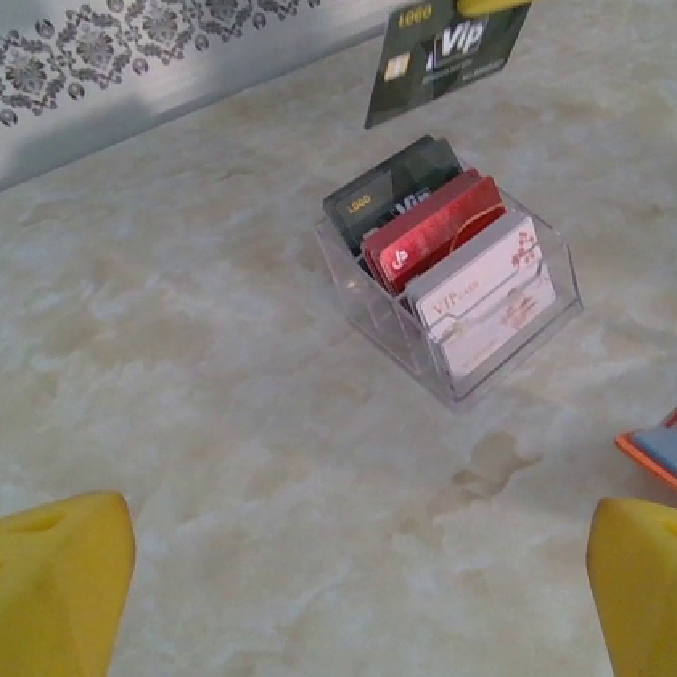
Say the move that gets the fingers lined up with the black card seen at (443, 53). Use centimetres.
right: 3.3 / up: 4.9
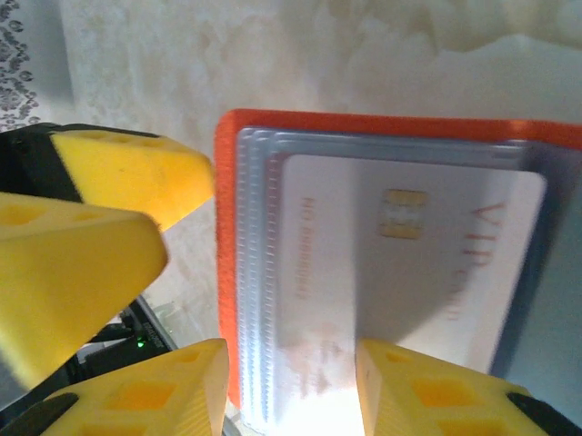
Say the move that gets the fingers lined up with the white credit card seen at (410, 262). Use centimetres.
right: 2.6 / up: 2.9
